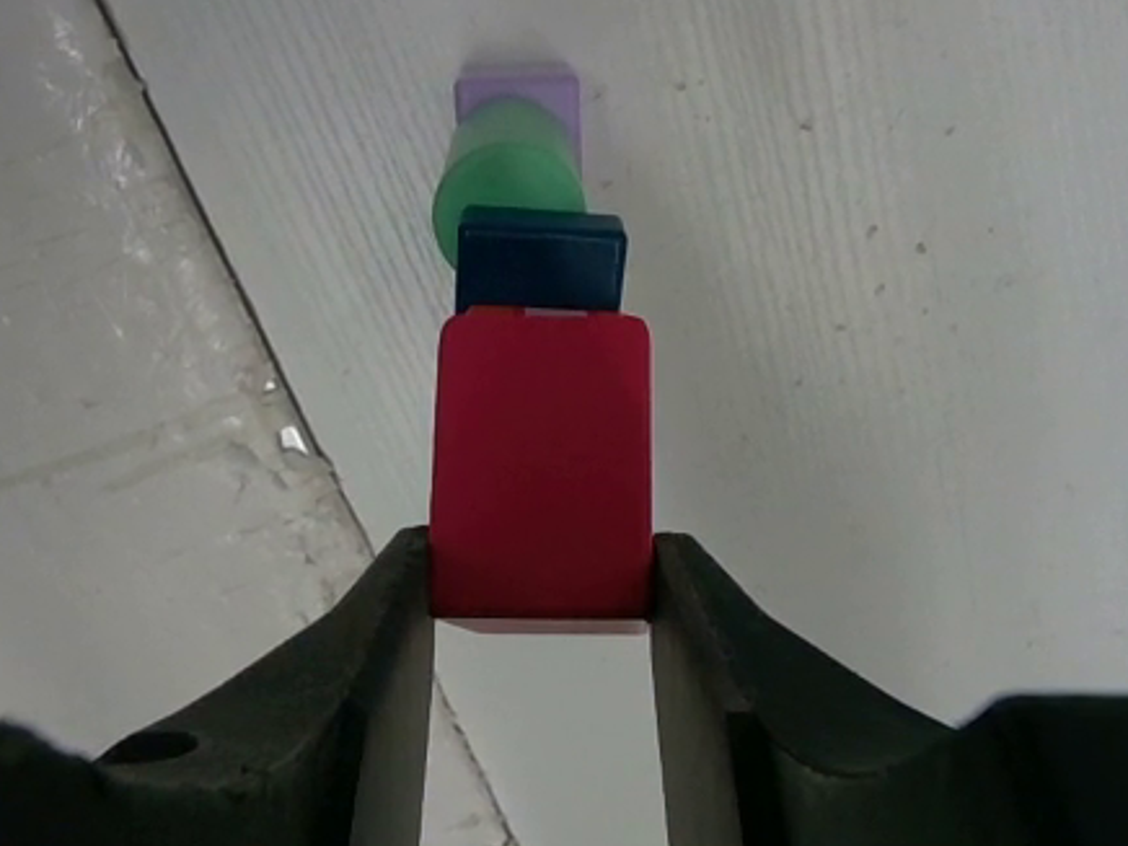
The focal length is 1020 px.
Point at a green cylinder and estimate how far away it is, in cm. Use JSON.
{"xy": [508, 148], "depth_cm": 18.8}
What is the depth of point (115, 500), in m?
0.305
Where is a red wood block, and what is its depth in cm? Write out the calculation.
Position in the image: (544, 394)
Edges: (540, 314), (540, 619)
Size in pixels = 619 - 314 = 305 px
Actual size ≈ 4.2 cm
Depth = focal length * actual size / size in pixels = 1020 * 4.2 / 305 = 14.0 cm
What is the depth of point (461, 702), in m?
0.348
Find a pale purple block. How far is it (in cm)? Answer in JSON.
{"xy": [544, 84], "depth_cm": 24.4}
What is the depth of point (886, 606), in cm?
34.2
